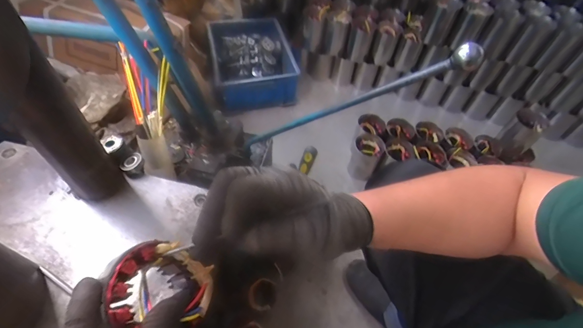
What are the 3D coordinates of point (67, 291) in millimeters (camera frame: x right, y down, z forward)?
(-272, 154, 389)

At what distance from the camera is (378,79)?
1290mm

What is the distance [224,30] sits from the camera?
1248 millimetres

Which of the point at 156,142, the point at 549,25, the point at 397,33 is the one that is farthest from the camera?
the point at 397,33

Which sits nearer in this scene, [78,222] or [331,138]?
[78,222]

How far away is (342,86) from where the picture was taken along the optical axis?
1.331 m

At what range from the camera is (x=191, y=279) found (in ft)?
0.947

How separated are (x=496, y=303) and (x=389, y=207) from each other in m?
0.224

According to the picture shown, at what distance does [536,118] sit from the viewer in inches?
36.99

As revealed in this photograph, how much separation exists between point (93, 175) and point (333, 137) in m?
0.850

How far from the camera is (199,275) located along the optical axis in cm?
28.8

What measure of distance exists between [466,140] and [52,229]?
3.589 feet

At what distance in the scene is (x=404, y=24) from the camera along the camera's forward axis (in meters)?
1.259

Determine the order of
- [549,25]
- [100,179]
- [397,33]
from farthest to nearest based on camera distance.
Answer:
[397,33]
[549,25]
[100,179]

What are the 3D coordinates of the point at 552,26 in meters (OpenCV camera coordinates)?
(0.845, -0.445, 1.036)

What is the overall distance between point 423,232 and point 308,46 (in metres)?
1.083

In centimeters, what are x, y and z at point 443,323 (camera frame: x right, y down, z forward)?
(20.1, 21.2, 42.5)

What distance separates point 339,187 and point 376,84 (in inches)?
20.40

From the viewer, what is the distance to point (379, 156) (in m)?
1.022

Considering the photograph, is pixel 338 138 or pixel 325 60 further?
pixel 325 60

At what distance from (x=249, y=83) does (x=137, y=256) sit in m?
0.934

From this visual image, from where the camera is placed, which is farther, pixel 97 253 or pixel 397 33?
pixel 397 33

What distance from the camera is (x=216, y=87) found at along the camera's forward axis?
111.7 cm
